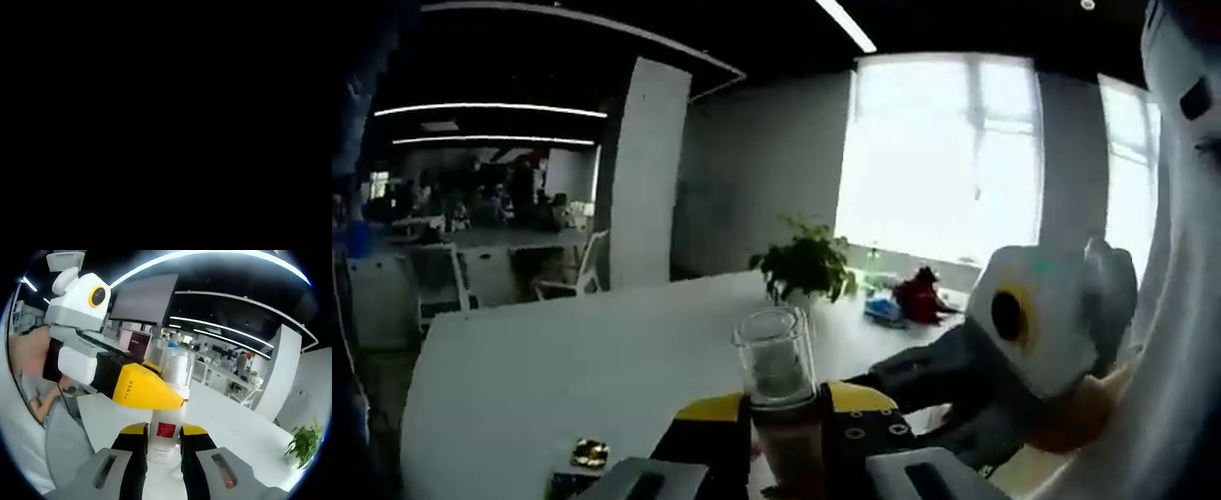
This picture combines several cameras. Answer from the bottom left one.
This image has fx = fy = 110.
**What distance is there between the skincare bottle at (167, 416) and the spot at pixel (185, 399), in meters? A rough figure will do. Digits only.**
0.02

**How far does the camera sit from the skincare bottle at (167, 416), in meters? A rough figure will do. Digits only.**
0.09

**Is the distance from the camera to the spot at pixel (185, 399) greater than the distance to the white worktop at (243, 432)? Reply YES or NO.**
NO

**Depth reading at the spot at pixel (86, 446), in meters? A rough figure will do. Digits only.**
0.26

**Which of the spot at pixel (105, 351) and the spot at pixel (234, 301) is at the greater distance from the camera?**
spot at pixel (234, 301)

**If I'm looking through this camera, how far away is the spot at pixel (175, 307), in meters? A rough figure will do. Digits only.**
3.95

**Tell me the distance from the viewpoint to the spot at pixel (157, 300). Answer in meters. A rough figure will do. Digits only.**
0.51

